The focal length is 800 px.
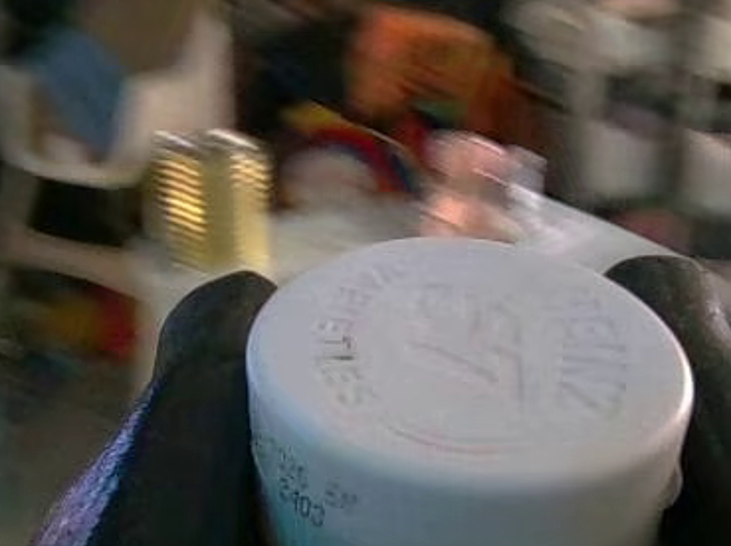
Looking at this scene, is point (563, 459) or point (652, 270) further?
point (652, 270)

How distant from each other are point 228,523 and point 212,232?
0.99 m

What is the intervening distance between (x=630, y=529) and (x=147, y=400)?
0.142 ft

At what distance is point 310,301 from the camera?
73 millimetres

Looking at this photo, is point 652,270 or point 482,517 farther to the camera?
point 652,270

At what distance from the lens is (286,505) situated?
6.3cm

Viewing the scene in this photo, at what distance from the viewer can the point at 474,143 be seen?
1.04 metres

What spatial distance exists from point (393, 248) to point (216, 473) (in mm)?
30

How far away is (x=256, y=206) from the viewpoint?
104.0 cm

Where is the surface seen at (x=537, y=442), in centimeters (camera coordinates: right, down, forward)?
(1.3, 1.2, 5.8)

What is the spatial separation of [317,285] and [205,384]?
14 millimetres

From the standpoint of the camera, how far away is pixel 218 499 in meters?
0.06

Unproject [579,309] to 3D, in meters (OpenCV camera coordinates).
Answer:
(0.019, 0.003, 0.072)

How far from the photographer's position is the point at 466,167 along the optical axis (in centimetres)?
103.7

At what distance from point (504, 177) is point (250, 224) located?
0.34 meters

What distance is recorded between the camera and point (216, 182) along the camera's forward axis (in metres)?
1.02

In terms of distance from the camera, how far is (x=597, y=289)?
7.5 cm

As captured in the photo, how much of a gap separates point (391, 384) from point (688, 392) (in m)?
0.03

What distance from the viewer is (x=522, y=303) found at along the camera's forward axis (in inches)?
2.84

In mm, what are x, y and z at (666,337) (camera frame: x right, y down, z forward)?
(26, 6, 69)
